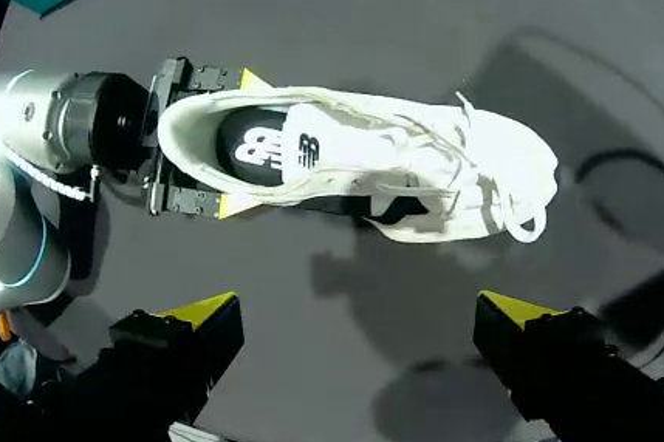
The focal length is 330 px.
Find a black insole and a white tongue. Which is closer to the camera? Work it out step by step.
Black insole: at (249, 133), depth ≈ 24.7 cm
White tongue: at (322, 138), depth ≈ 19.2 cm
Comparison: 19.2 < 24.7
Closer: white tongue
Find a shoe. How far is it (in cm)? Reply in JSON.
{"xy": [477, 166], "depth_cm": 20.9}
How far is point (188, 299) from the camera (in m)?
0.295
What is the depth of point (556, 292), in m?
0.270
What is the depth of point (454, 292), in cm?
27.8
